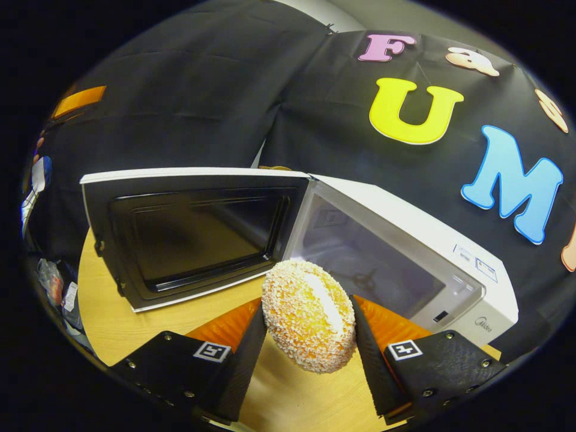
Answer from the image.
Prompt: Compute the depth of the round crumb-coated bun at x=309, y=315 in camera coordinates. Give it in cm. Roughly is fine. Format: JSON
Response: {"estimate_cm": 10}

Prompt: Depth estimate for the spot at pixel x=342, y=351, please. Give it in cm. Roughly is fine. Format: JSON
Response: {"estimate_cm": 8}

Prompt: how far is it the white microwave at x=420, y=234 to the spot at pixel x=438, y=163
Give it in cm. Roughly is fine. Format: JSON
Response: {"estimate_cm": 43}

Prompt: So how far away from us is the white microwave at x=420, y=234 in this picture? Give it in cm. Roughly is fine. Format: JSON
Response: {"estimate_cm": 20}

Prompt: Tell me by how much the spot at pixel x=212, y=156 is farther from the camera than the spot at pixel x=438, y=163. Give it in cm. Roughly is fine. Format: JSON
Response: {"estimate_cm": 54}

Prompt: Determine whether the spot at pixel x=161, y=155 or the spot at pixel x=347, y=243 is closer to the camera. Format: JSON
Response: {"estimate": "spot at pixel x=347, y=243"}

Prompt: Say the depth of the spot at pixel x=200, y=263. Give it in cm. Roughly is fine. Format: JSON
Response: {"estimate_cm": 27}

